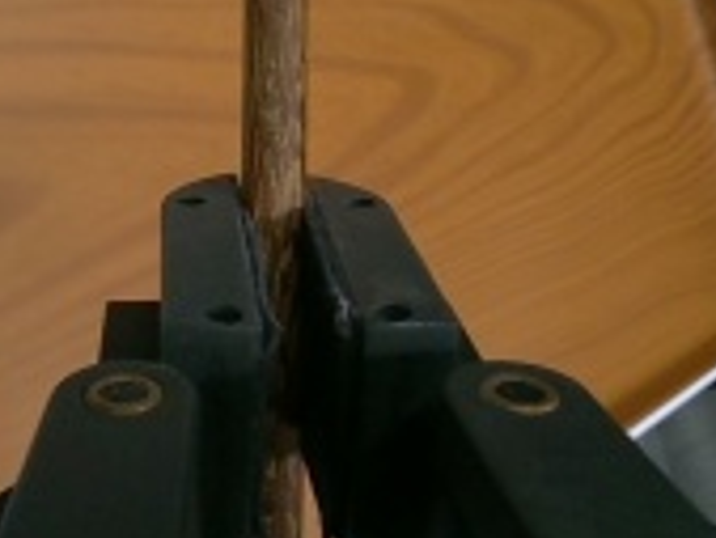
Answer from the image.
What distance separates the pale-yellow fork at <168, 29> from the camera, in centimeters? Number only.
No pale-yellow fork visible
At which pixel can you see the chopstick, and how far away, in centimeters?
<277, 69>, 10.1 centimeters
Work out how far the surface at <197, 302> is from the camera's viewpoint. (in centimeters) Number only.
8.3
